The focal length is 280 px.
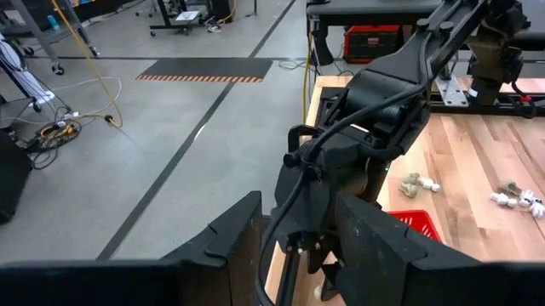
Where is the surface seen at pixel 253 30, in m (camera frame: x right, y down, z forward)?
(-0.293, -1.701, 3.724)

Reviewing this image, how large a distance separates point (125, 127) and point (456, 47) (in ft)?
8.21

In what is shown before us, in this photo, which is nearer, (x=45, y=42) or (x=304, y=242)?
(x=304, y=242)

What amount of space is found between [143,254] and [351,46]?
7.806 ft

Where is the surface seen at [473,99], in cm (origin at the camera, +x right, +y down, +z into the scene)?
(46.6, -13.1, 64.3)

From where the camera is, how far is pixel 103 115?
250.7 centimetres

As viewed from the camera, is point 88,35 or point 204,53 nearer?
point 204,53

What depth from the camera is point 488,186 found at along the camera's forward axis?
19.31 inches

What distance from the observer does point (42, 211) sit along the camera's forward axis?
1719 mm

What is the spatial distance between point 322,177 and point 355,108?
0.09 m

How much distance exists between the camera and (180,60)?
127.54 inches

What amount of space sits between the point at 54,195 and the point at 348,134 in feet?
7.22

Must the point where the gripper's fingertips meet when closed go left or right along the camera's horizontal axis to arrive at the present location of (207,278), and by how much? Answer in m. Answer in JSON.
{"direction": "left", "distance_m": 0.021}

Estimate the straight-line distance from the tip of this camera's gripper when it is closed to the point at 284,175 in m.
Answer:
0.14

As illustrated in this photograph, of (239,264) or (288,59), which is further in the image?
(288,59)

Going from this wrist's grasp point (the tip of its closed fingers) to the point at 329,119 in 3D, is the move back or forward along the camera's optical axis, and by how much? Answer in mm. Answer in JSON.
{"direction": "forward", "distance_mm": 174}

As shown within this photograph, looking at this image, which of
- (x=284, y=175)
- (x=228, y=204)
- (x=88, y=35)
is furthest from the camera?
(x=88, y=35)

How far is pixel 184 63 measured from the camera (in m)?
3.16

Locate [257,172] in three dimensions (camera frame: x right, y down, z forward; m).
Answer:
(-0.111, 0.106, 1.766)

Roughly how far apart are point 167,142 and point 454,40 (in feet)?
6.82

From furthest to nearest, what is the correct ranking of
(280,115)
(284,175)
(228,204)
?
(280,115) → (228,204) → (284,175)

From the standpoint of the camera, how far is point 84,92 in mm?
2890

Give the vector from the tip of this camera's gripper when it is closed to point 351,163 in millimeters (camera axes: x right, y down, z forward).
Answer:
(57, -12, 135)

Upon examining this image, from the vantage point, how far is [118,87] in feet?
9.51

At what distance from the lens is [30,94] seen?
8.806 ft

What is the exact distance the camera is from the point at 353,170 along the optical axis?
0.24 metres

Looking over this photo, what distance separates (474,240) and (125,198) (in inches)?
71.04
